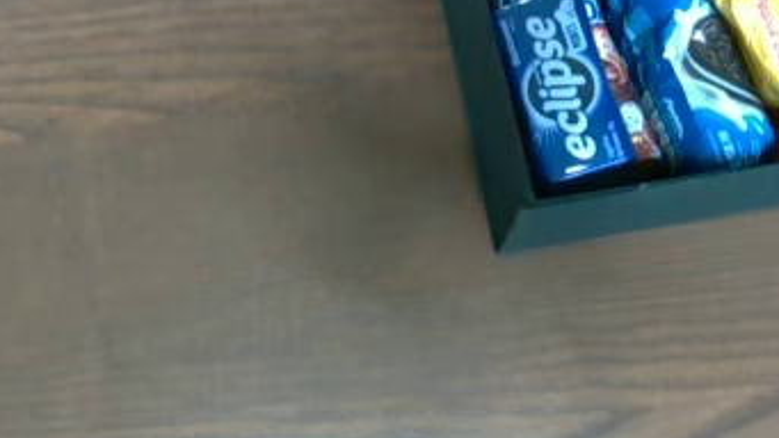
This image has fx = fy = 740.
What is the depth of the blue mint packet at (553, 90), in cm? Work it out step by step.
Real span: about 3.5 cm
Opposite edges: (517, 100), (604, 78)
Apparent span = sqrt((604 - 517)^2 + (100 - 78)^2) = 90 px
Depth = focal length * real span / apparent span = 740 * 3.5 / 90 = 28.8 cm
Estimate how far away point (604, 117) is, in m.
0.295
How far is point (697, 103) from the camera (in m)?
0.304
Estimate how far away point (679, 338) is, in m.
0.341
